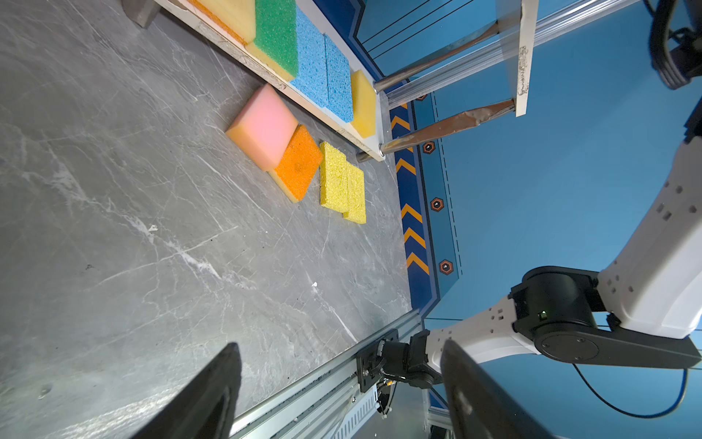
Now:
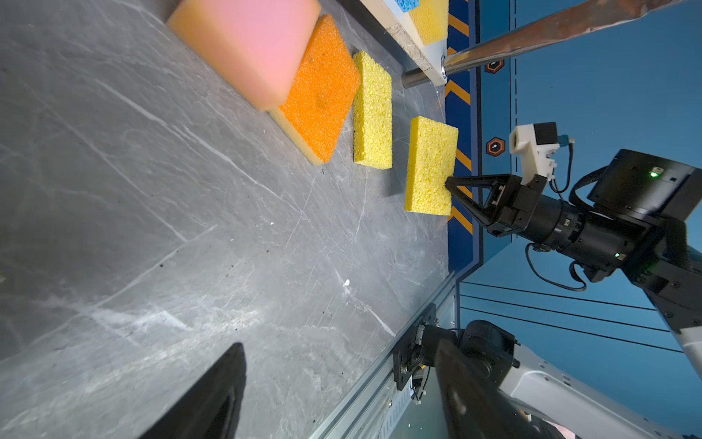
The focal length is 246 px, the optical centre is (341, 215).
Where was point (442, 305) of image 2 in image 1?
[408, 335]
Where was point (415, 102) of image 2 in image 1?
[368, 172]
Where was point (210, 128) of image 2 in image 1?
[239, 178]
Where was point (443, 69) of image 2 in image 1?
[381, 151]
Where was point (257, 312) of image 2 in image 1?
[255, 282]
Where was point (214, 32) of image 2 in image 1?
[247, 136]
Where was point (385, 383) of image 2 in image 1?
[349, 381]
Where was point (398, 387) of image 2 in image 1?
[362, 389]
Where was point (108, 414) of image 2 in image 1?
[181, 307]
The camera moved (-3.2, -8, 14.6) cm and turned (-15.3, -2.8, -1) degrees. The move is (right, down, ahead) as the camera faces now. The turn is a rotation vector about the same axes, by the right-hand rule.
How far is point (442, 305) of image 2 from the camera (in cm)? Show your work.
In image 1: (408, 335)
Lens distortion: small, but non-square pixels can throw off triangulation
Depth ≈ 61.2 cm
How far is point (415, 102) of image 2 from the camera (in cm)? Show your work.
In image 1: (368, 172)
Lens distortion: small, but non-square pixels can throw off triangulation
Depth ≈ 46.5 cm
